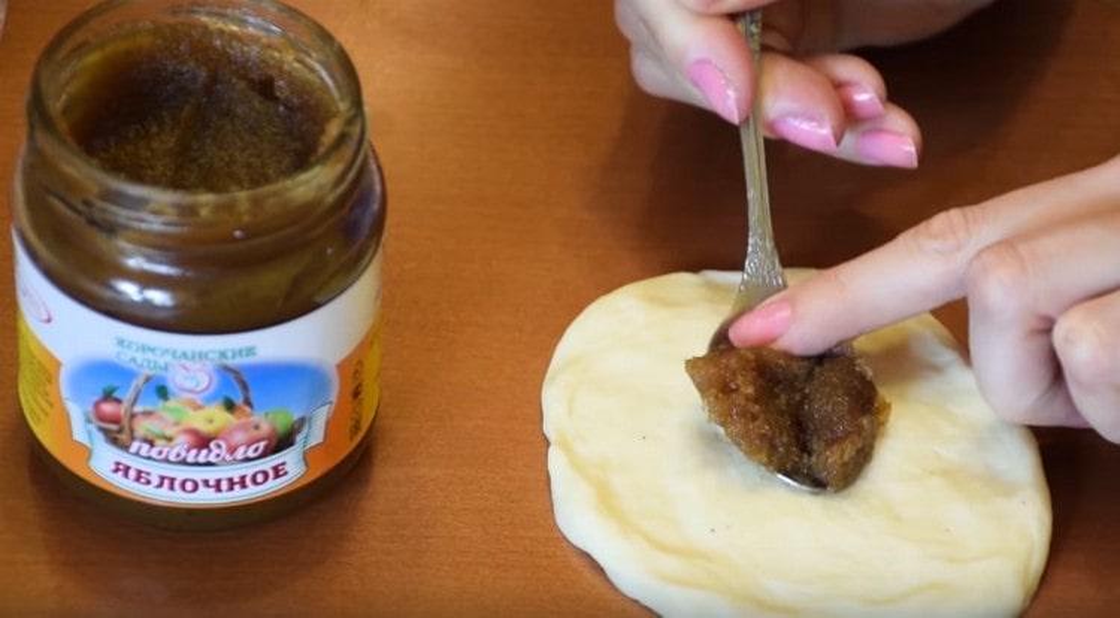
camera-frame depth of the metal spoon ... 0.542 meters.
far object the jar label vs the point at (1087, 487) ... The point at (1087, 487).
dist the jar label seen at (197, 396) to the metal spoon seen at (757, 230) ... 0.152 meters.
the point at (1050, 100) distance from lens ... 0.634 meters.
